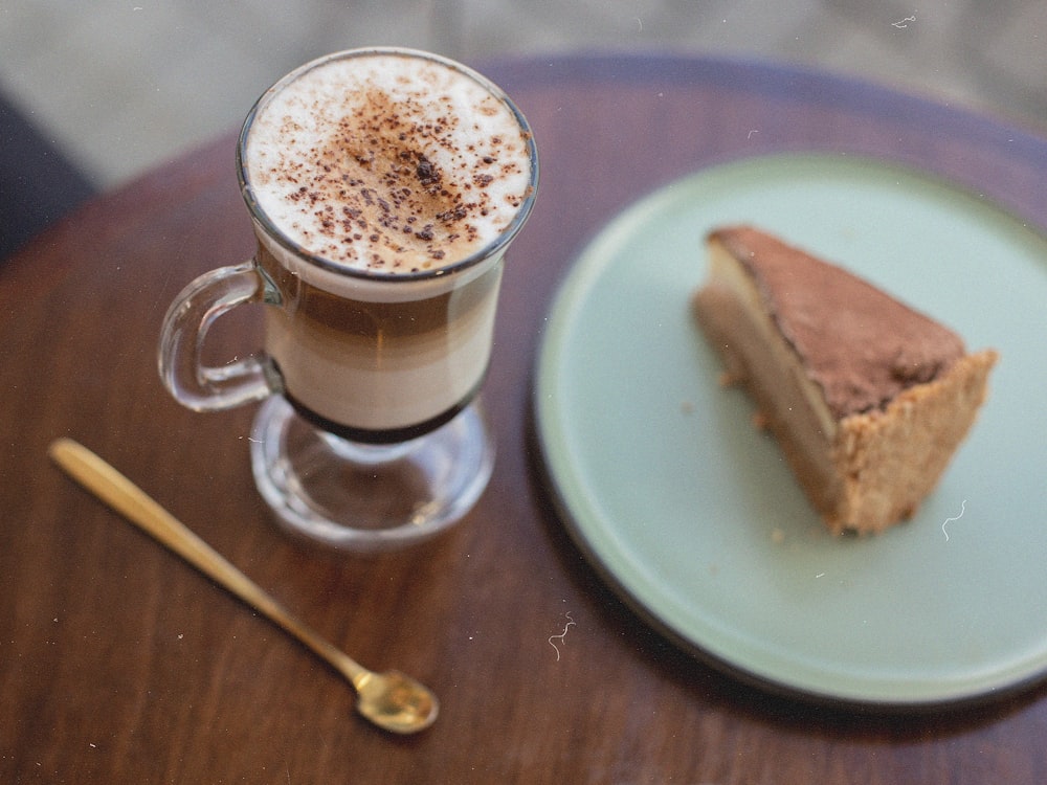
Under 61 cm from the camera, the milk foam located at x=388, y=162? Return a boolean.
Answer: True
